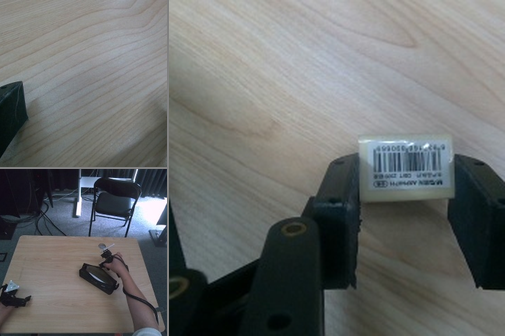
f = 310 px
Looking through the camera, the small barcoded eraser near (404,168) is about 10.5 cm away.
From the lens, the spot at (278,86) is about 12.6 cm away.
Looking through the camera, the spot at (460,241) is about 8.4 cm away.
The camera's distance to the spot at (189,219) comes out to 12.2 cm.
